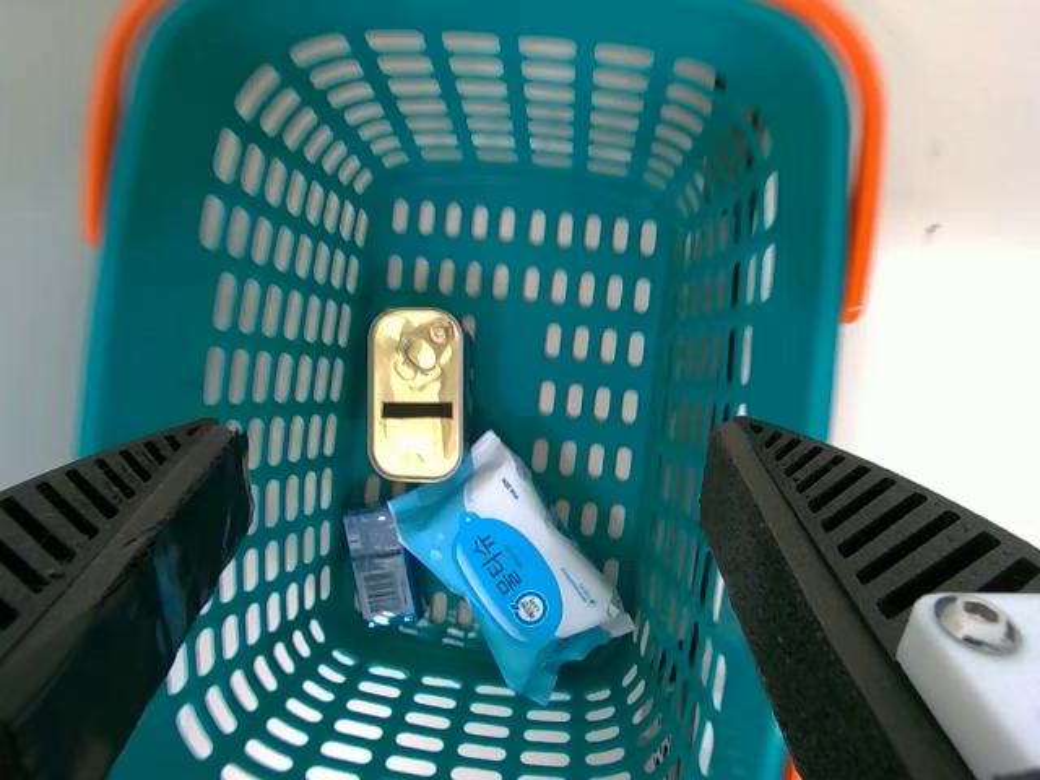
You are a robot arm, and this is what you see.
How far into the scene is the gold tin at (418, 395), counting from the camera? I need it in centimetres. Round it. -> Approximately 38 centimetres.
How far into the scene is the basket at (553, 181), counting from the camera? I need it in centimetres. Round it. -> Approximately 41 centimetres.
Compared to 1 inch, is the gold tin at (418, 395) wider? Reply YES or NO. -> YES
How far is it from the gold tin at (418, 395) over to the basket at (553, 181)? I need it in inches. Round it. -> Around 6 inches, point to point.
